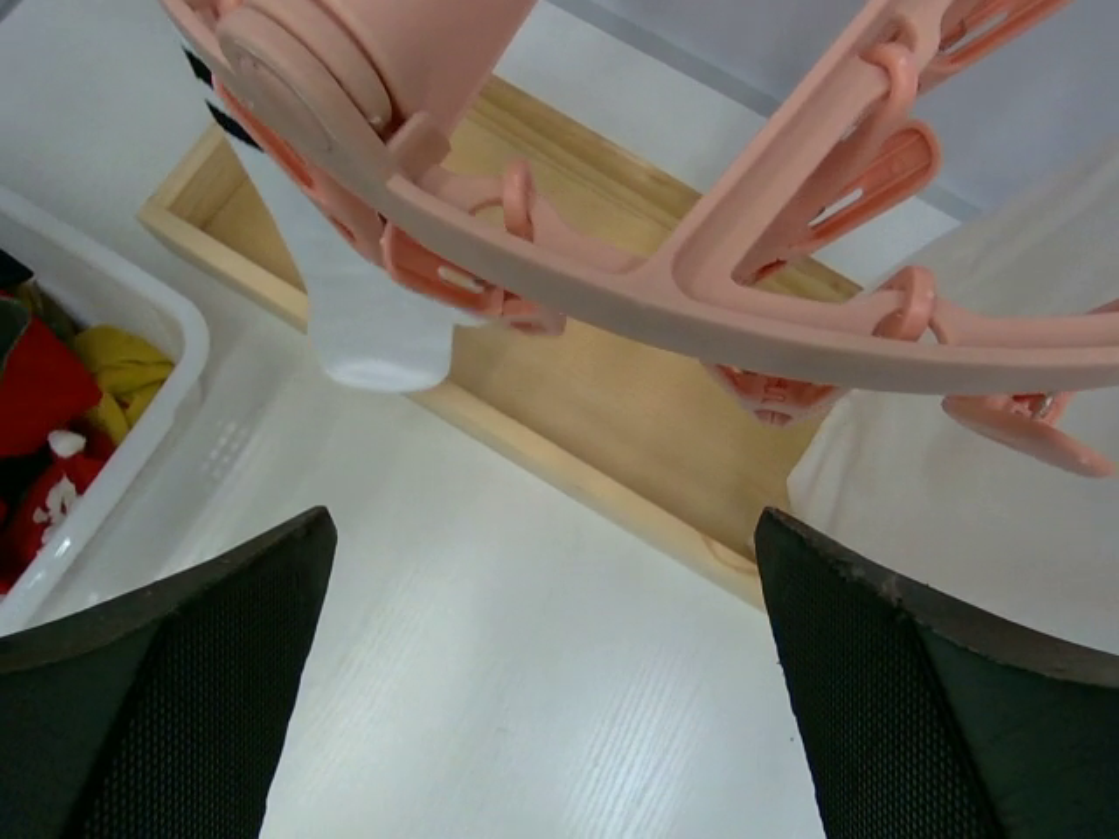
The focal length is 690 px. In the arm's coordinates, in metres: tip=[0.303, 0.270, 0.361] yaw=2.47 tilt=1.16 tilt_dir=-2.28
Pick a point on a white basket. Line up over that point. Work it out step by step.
White basket: at (98, 287)
Where the gripper would land: (504, 590)
Offset right in the image ≈ -0.264 m
Offset up in the image ≈ 0.181 m
Image right, in the arm's axes = (cos(yaw), sin(yaw)) = (cos(2.47), sin(2.47)) = (-0.783, 0.622)
Image up, in the arm's axes = (-sin(yaw), cos(yaw)) = (-0.622, -0.783)
Move = offset right * image right + offset up * image up = -0.264 * (-0.783, 0.622) + 0.181 * (-0.622, -0.783) = (0.094, -0.306) m
New position = tip + move = (0.303, 0.270) + (0.094, -0.306) = (0.397, -0.036) m
Length of the move = sqrt(0.094^2 + (-0.306)^2) = 0.320 m
Already lined up (within 0.02 m)? 0.320 >= 0.02, so no
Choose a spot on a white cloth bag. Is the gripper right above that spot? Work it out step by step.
White cloth bag: at (1011, 533)
Where the gripper would land: (504, 590)
Offset right in the image ≈ 0.209 m
Offset up in the image ≈ 0.014 m
Image right, in the arm's axes = (cos(yaw), sin(yaw)) = (cos(2.47), sin(2.47)) = (-0.783, 0.622)
Image up, in the arm's axes = (-sin(yaw), cos(yaw)) = (-0.622, -0.783)
Move = offset right * image right + offset up * image up = 0.209 * (-0.783, 0.622) + 0.014 * (-0.622, -0.783) = (-0.172, 0.119) m
New position = tip + move = (0.303, 0.270) + (-0.172, 0.119) = (0.131, 0.389) m
Length of the move = sqrt((-0.172)^2 + 0.119^2) = 0.209 m
Lined up (within 0.02 m)? 0.209 >= 0.02, so no
